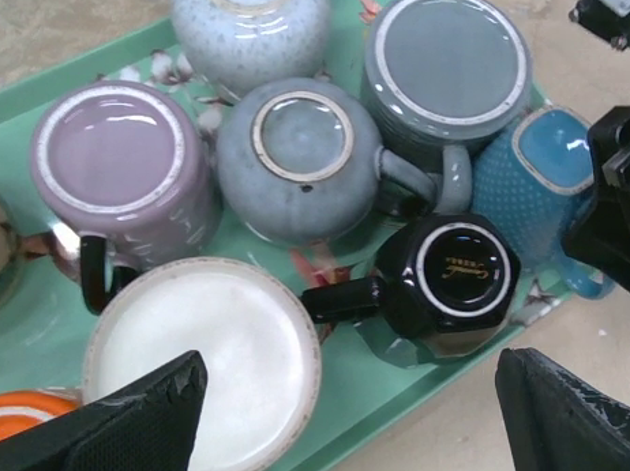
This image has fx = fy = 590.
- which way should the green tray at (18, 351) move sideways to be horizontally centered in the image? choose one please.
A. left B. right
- B
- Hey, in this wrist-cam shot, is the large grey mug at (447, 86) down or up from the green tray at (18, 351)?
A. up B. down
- A
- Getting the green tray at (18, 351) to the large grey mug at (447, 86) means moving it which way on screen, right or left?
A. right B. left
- A
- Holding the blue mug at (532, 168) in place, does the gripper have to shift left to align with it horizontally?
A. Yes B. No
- B
